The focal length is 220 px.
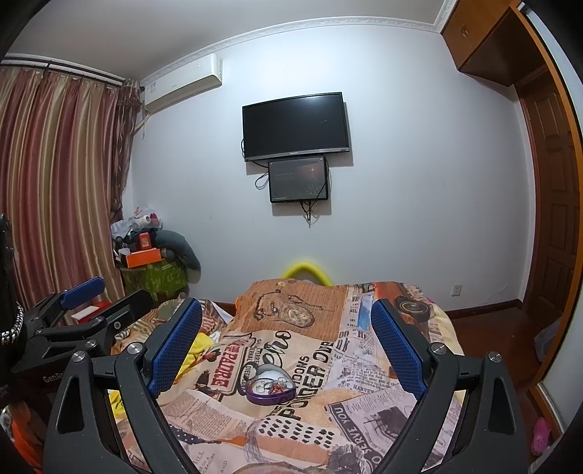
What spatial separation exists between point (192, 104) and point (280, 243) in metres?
1.476

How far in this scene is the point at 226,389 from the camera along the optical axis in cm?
38.8

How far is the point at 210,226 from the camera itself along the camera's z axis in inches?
69.70

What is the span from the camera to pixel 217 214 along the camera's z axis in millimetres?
1735

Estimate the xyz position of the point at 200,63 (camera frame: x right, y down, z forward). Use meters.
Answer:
(-0.721, -1.523, 1.388)

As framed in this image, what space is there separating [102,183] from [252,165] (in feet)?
4.548

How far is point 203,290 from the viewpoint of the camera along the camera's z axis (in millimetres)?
1901

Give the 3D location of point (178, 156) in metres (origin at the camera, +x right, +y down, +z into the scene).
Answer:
(-0.938, -0.751, 1.743)

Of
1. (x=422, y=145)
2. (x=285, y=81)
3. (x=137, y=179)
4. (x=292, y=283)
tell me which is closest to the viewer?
(x=292, y=283)

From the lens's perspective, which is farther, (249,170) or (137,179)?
(137,179)

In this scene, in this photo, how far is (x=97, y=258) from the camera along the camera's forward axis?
138.6cm

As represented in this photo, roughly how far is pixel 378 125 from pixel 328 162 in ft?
1.512

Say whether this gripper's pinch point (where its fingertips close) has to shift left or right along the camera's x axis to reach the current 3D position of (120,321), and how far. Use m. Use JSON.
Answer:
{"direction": "left", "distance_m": 0.107}

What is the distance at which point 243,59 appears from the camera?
1445 millimetres

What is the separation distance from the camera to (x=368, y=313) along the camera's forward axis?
782 mm

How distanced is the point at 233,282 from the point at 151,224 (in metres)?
0.846

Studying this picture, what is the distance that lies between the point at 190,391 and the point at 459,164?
1.915 meters

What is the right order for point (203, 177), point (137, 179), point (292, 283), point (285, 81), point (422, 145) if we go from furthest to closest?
point (137, 179) → point (203, 177) → point (285, 81) → point (422, 145) → point (292, 283)

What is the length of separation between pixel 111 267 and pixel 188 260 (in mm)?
714

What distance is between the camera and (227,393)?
0.379 meters

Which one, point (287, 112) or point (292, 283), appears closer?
point (292, 283)

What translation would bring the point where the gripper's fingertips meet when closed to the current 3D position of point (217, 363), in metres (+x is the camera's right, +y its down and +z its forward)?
(-0.160, 0.256, 0.338)

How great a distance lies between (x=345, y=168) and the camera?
4.732ft

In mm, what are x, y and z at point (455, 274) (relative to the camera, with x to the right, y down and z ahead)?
(1319, 251, 1356)

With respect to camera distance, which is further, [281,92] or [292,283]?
[281,92]

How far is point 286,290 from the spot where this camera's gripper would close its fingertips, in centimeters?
81.1

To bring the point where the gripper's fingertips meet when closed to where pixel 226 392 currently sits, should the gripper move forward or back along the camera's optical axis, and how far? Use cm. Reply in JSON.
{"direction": "forward", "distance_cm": 25.2}
